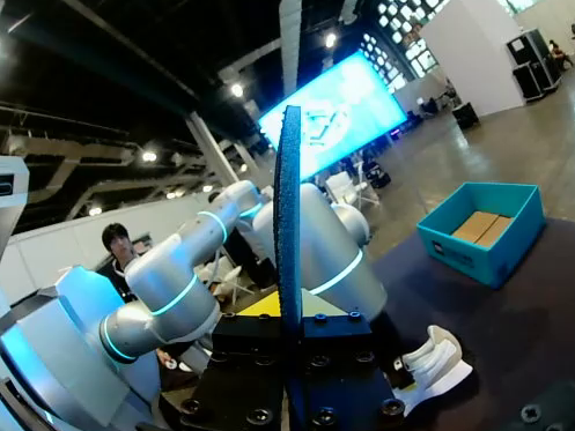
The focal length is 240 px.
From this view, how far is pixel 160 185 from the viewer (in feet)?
19.698

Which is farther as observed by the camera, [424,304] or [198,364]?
[198,364]

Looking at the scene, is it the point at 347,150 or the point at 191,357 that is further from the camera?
the point at 347,150

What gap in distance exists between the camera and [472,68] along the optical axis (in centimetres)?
334.6

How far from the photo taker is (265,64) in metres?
5.935

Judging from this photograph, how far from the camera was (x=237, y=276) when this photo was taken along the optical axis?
4.427 meters

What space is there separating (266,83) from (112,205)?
5.557m

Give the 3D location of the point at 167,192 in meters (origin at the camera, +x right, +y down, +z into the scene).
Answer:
(-3.324, -0.599, 6.142)

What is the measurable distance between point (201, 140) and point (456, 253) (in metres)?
6.526

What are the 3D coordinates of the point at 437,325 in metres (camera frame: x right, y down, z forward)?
(0.392, 0.298, 0.508)

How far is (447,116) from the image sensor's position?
18.412 feet

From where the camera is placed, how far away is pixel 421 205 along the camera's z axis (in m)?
2.912

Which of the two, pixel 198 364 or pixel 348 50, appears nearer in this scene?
pixel 198 364

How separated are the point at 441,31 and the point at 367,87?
464.2cm

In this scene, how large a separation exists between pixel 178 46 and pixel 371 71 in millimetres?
4605

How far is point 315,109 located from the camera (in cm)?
172.8

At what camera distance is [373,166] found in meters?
4.878

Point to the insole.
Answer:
(289, 206)
